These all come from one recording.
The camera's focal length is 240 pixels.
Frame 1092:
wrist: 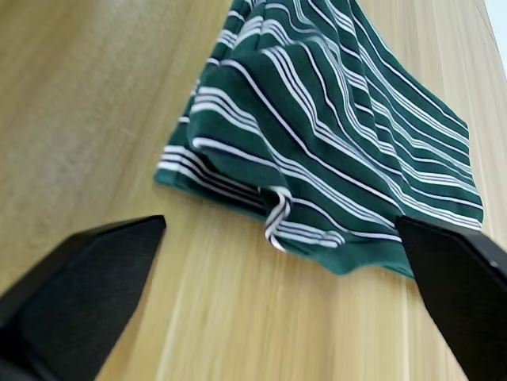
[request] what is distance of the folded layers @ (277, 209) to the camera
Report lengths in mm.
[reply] 101 millimetres
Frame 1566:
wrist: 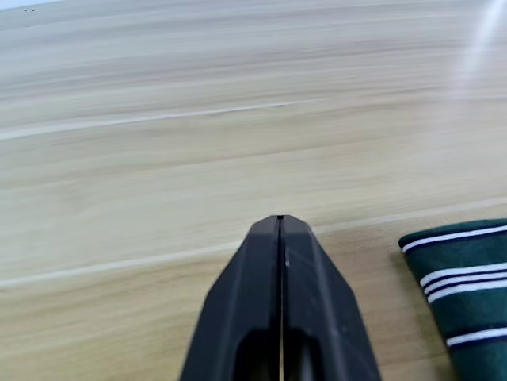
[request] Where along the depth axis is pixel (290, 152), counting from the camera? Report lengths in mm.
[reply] 157 millimetres
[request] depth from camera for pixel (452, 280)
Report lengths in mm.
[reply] 96 millimetres
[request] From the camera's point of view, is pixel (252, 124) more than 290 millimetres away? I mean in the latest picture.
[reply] no
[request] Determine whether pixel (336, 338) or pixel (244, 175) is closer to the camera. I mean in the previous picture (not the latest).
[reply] pixel (244, 175)
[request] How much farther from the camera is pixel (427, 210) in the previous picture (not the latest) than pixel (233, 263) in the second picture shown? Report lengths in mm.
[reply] 159 millimetres
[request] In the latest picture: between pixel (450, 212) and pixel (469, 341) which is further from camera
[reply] pixel (450, 212)
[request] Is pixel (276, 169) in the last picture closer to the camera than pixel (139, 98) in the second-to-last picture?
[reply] no
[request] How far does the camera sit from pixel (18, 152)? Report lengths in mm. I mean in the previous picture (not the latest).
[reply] 84 millimetres
